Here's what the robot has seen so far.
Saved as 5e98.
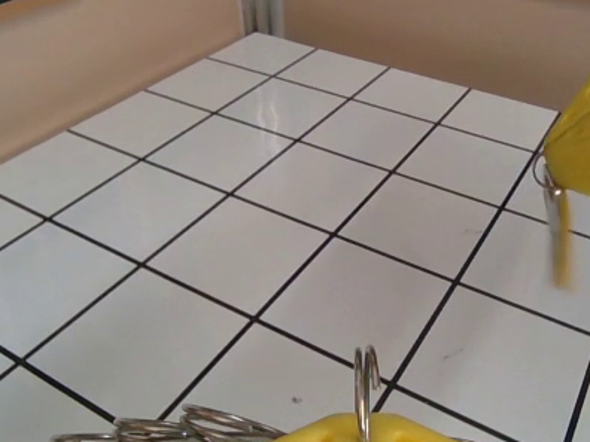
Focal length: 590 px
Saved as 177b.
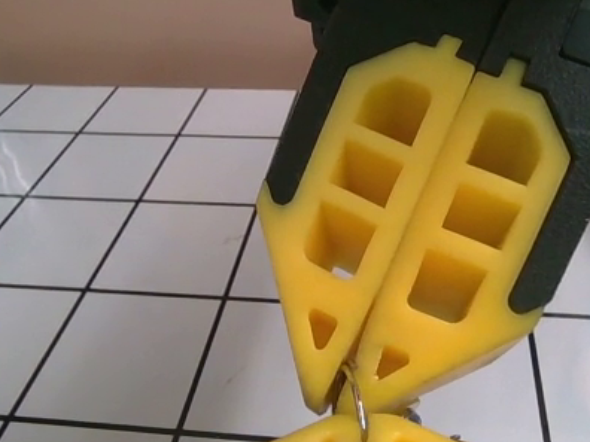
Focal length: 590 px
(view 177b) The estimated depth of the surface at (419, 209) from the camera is 96 millimetres.
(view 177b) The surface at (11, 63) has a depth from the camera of 740 millimetres.
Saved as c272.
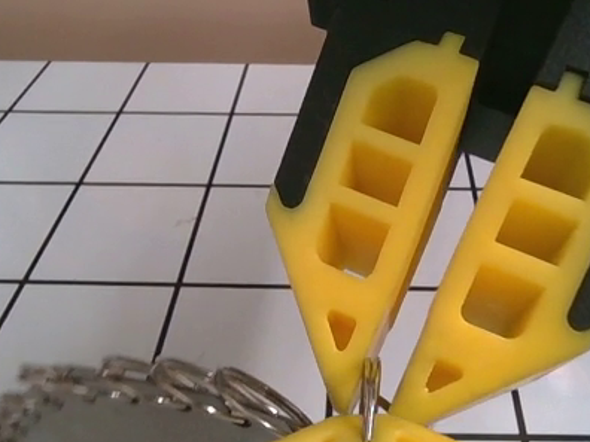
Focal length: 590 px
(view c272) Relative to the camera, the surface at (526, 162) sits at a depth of 93 millimetres.
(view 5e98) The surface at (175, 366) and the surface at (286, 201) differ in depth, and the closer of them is the surface at (175, 366).
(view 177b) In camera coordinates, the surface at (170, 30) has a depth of 673 millimetres.
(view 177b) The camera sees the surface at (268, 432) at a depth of 324 millimetres.
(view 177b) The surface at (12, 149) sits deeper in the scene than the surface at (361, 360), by 482 millimetres.
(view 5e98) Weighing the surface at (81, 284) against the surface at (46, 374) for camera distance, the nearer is the surface at (46, 374).
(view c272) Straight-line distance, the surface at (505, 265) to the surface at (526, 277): 4 millimetres.
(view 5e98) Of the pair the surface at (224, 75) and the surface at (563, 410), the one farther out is the surface at (224, 75).
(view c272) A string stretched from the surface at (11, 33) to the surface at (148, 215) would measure 366 millimetres.
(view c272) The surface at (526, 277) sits 90 millimetres from the camera.
